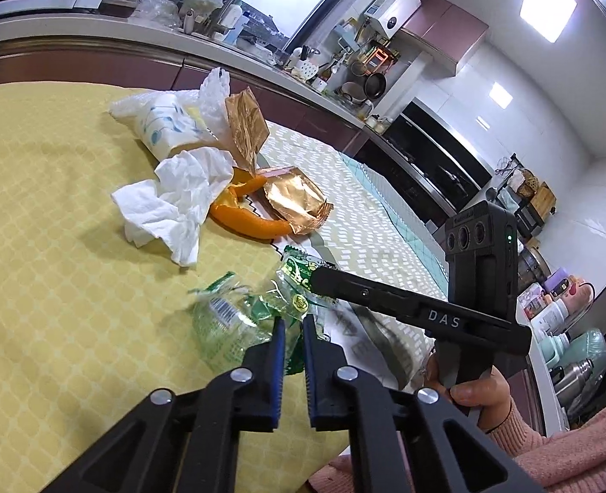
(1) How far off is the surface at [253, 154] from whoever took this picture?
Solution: Approximately 21.6 cm.
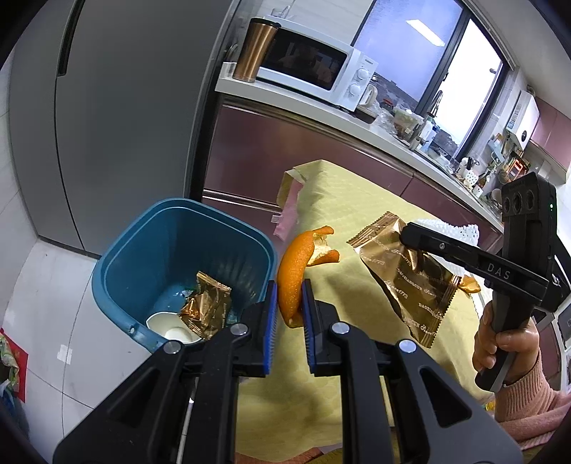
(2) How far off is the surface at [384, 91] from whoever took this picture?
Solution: Approximately 106.1 cm.
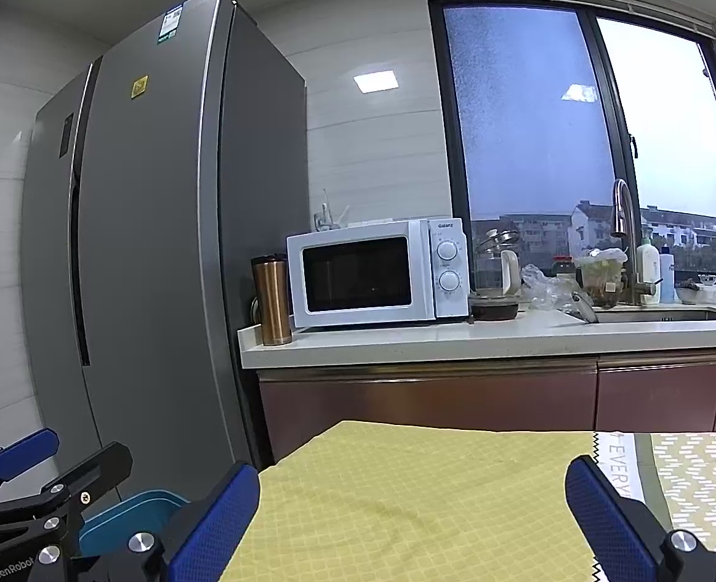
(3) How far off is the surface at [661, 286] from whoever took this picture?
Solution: Approximately 100.0 cm.
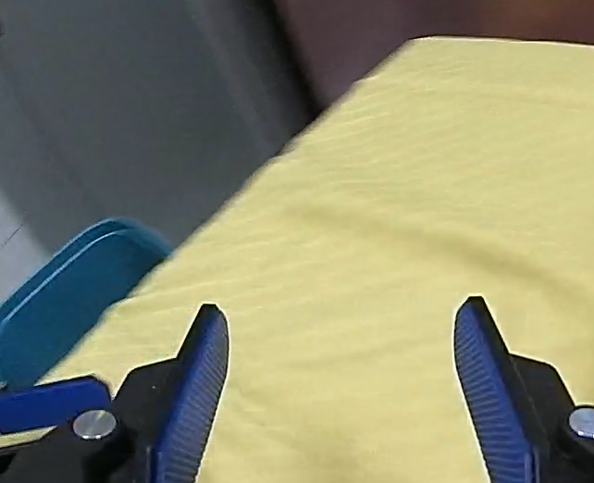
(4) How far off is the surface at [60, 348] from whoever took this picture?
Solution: Approximately 52.4 cm.
